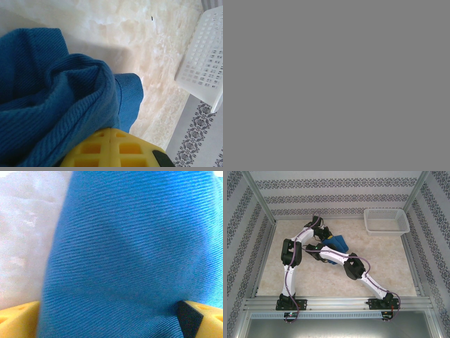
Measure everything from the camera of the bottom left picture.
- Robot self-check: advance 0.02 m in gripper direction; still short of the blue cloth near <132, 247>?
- no
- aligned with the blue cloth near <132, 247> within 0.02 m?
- no
